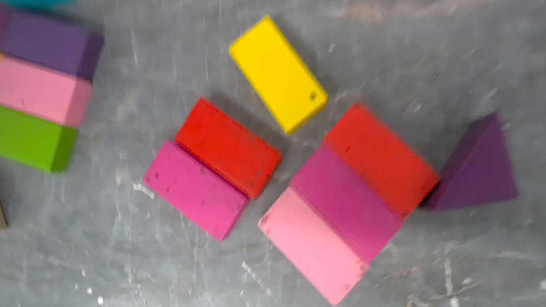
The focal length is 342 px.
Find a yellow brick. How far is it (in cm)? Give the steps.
Location: (278, 73)
Endpoints: (246, 32), (310, 118)
Span in pixels = sqrt((310 - 246)^2 + (118 - 32)^2) = 107 px
True span ≈ 6.2 cm
Depth = focal length * true span / span in pixels = 342 * 6.2 / 107 = 19.8 cm
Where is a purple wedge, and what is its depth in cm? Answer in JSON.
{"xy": [475, 168], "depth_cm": 17.0}
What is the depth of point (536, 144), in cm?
19.4
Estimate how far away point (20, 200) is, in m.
0.232
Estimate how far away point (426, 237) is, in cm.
19.7
